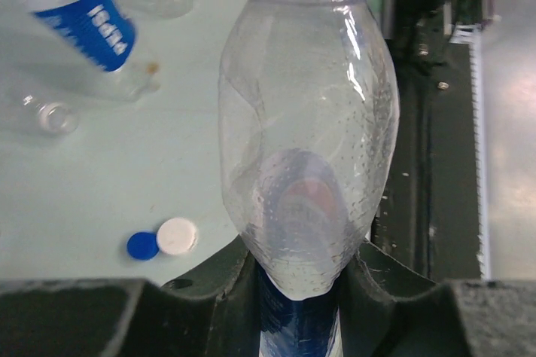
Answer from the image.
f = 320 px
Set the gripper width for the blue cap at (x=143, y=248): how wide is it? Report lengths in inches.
roughly 1.2 in
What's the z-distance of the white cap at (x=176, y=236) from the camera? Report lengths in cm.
roughly 34.0 cm
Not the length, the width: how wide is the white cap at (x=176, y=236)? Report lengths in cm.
roughly 4.2 cm
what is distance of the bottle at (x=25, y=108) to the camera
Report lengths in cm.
roughly 33.5 cm
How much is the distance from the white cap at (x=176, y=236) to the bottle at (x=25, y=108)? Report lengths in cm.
roughly 20.6 cm
